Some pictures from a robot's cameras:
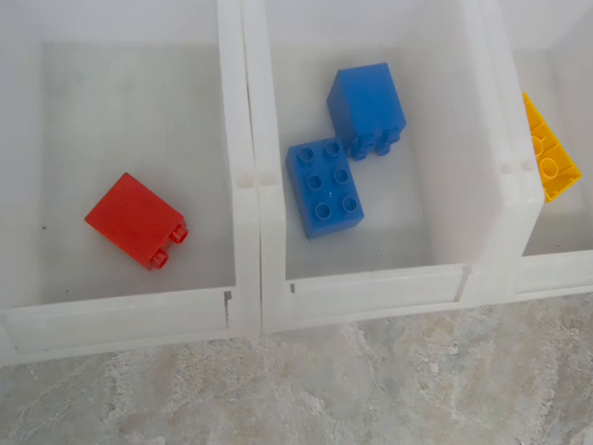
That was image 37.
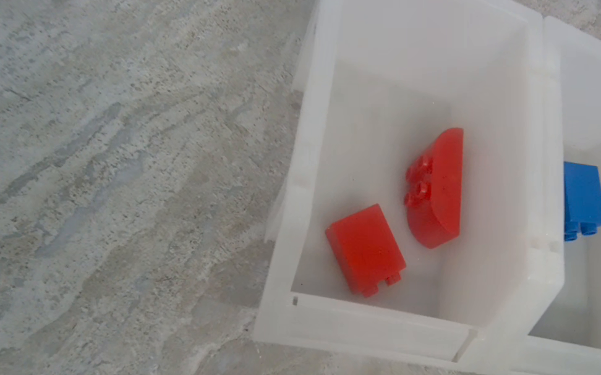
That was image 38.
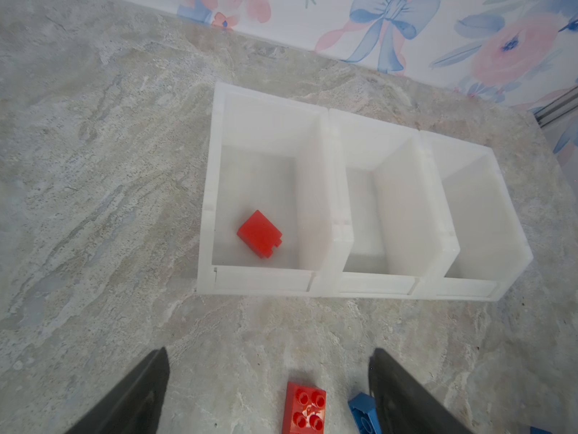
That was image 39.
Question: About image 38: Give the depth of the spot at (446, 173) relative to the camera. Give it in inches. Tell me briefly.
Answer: 9.2 inches, roughly.

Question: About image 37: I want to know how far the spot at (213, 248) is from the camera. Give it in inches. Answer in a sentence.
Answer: It's about 9.7 inches away.

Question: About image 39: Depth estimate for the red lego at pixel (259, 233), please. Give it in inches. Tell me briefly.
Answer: Approximately 10.1 inches.

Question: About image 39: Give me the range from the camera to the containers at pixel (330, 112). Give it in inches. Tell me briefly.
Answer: 10.6 inches or so.

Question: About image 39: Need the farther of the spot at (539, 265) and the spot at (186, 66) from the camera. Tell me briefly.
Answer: Looks like the spot at (539, 265).

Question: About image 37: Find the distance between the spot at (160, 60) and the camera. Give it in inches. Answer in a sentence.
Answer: It's roughly 10.7 inches from the lens.

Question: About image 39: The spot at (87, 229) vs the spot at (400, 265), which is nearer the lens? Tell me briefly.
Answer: Looks like the spot at (87, 229).

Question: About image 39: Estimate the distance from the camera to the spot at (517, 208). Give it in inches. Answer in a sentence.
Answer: It's about 18.2 inches away.

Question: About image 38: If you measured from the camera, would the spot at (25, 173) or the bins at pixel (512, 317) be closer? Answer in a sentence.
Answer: The bins at pixel (512, 317) are closer.

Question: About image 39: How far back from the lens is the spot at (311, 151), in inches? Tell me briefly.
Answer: Roughly 10.8 inches.

